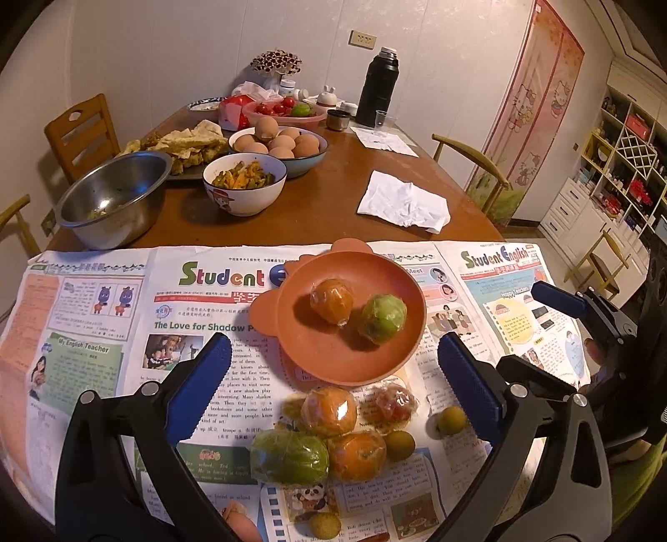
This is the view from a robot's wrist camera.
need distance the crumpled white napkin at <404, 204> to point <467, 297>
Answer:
200mm
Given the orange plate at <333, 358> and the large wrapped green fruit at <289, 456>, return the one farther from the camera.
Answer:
the orange plate
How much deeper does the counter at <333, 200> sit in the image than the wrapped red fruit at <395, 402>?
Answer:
223mm
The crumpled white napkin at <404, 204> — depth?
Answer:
427mm
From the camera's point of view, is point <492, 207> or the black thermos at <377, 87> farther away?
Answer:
point <492, 207>
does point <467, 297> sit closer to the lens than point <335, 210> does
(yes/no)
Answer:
yes
